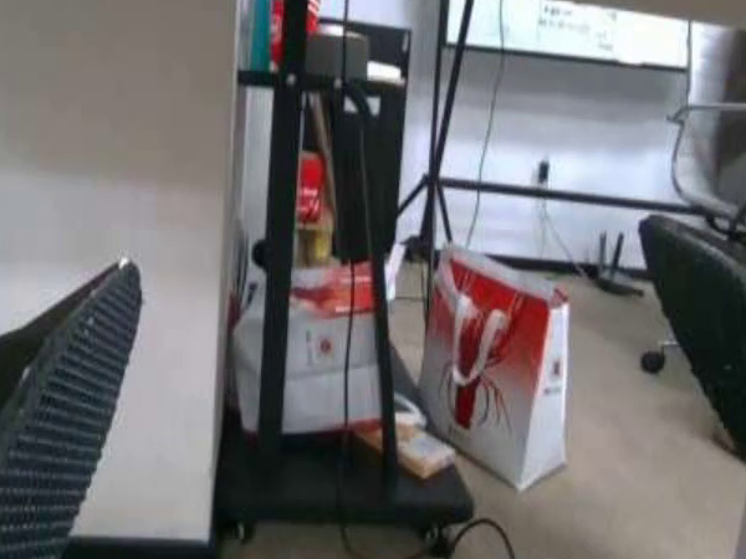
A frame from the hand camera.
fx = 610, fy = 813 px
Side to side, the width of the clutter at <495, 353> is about 0.31 metres.
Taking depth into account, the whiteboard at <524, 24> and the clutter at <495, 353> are 1.68 metres apart.
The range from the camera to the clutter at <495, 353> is 1.22 metres.
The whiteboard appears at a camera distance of 2.60 metres.
